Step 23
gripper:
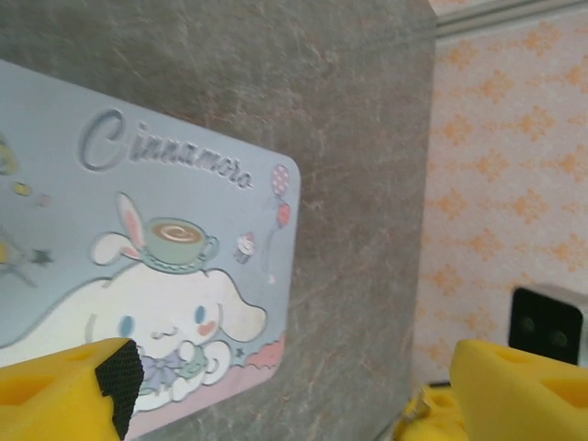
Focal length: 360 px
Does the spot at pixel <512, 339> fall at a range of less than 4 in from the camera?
No.

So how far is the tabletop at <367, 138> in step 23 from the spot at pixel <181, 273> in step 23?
14.1 in.

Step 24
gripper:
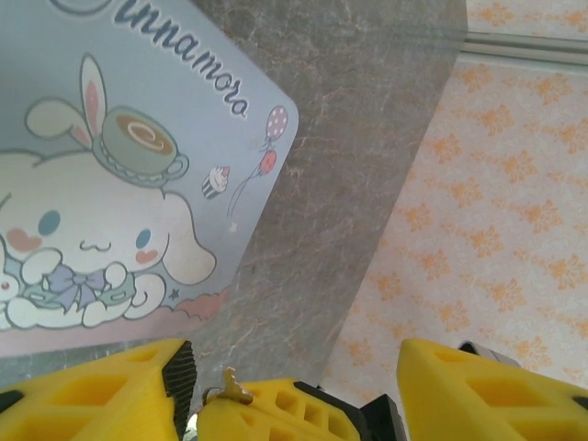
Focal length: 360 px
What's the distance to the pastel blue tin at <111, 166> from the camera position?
4.6 in.

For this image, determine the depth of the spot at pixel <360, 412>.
6.8 in.

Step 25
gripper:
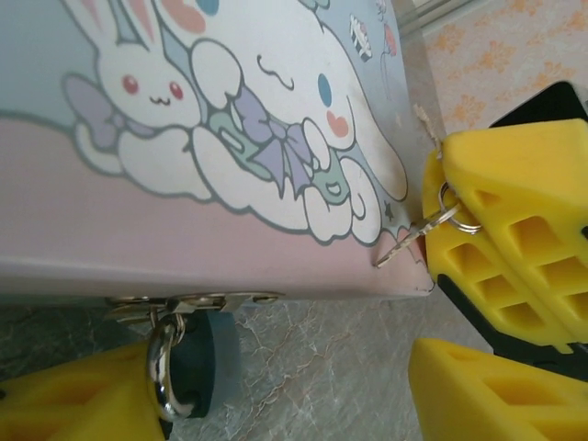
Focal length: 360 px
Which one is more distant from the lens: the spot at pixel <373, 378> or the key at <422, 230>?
The spot at pixel <373, 378>.

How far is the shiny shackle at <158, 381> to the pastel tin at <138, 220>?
1.9 in.

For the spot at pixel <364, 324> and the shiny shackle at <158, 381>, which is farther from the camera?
The spot at pixel <364, 324>.

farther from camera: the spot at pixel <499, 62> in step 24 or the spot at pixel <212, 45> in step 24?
The spot at pixel <499, 62> in step 24.

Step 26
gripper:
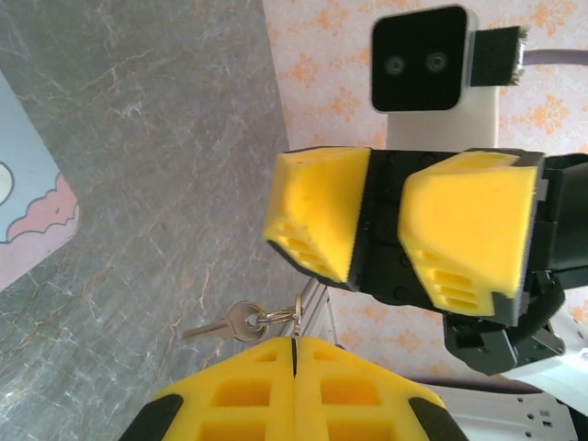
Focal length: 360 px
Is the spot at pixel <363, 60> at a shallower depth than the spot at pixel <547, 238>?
No.

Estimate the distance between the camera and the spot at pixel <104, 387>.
10.1 in.

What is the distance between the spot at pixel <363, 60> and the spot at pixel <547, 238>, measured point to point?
21.6 in.

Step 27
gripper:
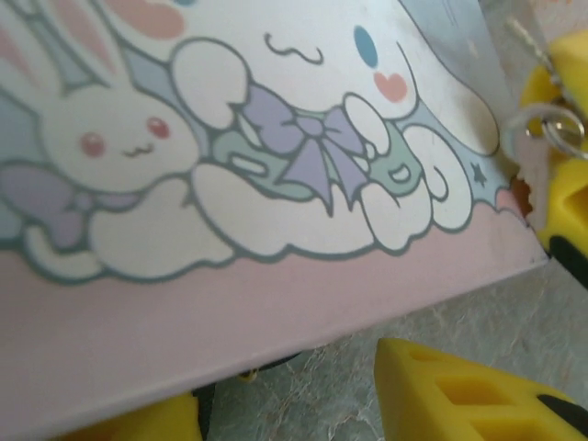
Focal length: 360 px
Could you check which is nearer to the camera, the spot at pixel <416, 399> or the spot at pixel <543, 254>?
The spot at pixel <416, 399>.

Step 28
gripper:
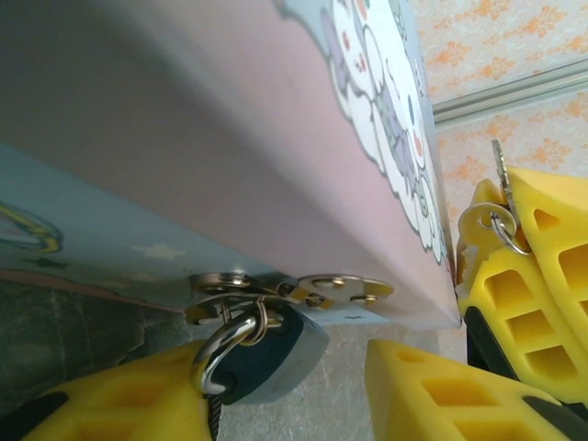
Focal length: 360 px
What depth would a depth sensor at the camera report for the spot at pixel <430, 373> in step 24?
2.9 in.

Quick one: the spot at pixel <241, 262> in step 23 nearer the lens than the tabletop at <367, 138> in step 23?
Yes.

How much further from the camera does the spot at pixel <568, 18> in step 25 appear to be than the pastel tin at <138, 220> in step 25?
20.2 in.

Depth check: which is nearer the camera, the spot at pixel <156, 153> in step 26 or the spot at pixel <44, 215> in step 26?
The spot at pixel <44, 215> in step 26.

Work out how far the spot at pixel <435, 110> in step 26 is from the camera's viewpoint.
6.3 in.

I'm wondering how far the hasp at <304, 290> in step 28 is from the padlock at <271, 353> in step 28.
0.9 in.

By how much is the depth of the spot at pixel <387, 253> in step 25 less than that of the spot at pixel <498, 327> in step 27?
4.8 in.

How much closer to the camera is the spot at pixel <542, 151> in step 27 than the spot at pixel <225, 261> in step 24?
4.3 in.

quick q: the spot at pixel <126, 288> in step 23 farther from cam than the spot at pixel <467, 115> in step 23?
No.

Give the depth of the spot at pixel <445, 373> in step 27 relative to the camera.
2.8 in.

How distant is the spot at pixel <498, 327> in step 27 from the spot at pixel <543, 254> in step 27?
5.8 in.

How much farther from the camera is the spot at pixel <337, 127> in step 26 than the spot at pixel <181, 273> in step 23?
19.7 in.

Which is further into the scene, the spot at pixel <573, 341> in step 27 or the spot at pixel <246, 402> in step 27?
The spot at pixel <573, 341> in step 27.

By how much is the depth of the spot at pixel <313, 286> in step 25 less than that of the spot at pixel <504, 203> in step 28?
1.4 in.

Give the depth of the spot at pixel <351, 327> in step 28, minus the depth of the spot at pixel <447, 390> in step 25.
6.3 in.

